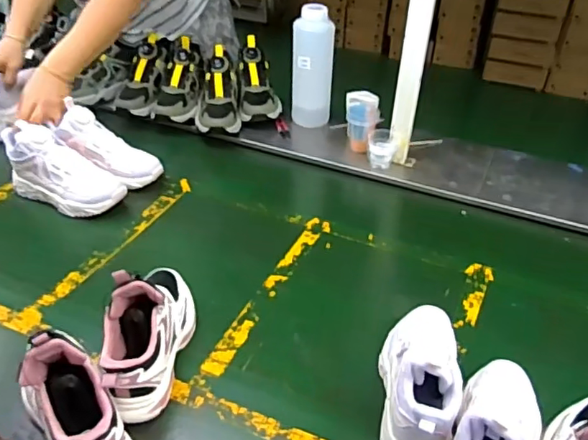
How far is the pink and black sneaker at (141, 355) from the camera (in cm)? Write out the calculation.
Edge pixels: (156, 268), (137, 424)
True span parallel to the image plane ≈ 21.4 cm
Span in the image = sqrt((156 - 137)^2 + (424 - 268)^2) = 157 px
Focal length ≈ 530 px
Depth = focal length * true span / span in the image = 530 * 21.4 / 157 = 72.2 cm
